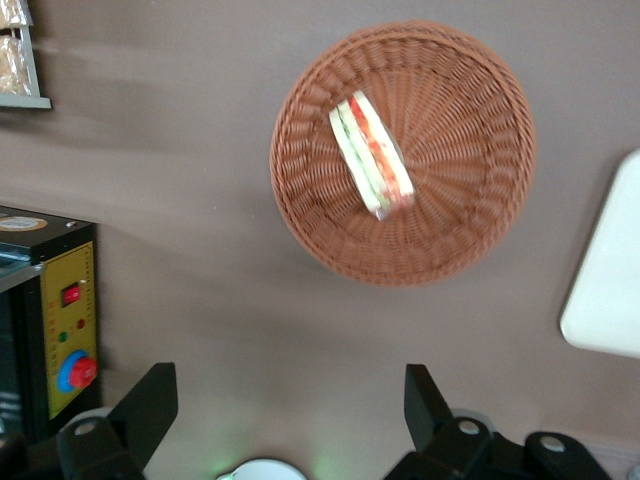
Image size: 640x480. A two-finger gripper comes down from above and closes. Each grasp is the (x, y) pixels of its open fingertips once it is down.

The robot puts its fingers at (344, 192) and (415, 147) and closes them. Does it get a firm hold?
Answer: Yes

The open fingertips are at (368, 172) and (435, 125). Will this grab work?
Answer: No

